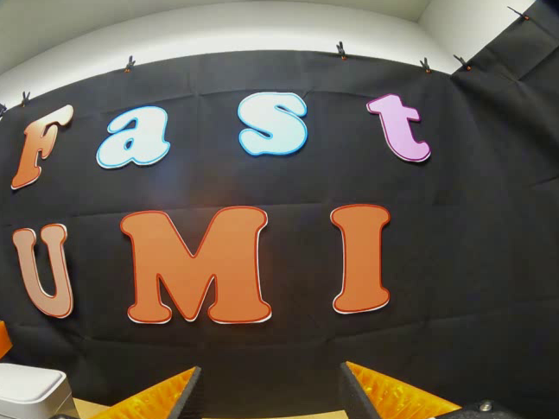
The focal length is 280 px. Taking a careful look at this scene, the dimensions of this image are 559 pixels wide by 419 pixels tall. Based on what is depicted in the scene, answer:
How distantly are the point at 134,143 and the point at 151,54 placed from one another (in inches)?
22.13

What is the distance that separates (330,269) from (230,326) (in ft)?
0.908

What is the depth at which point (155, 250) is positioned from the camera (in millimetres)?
587

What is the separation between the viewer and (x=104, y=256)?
57.6 cm

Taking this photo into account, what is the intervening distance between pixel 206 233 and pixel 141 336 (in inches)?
13.32

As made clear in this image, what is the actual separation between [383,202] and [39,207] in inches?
38.07

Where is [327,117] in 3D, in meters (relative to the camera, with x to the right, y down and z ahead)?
(0.141, -0.301, 0.749)

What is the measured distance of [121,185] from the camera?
633 mm

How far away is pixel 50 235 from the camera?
55.6 cm

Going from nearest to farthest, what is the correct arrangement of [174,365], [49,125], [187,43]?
[174,365], [49,125], [187,43]

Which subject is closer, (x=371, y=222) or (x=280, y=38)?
(x=371, y=222)

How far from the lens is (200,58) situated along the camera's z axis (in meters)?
0.823

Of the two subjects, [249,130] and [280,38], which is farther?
[280,38]

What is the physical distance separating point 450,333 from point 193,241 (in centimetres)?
76.6

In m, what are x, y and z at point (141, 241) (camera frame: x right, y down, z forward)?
(-0.325, 0.078, 0.588)

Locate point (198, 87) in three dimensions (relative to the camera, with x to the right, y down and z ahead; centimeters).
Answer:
(-24.5, -44.9, 77.6)

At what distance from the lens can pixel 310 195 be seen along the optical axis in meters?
0.661

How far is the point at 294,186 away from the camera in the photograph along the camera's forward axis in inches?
26.18

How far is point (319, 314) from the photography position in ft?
1.958

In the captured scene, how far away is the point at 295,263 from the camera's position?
0.613 meters

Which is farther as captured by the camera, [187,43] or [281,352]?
[187,43]

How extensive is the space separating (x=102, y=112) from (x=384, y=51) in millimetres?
1170

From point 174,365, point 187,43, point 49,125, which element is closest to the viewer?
point 174,365
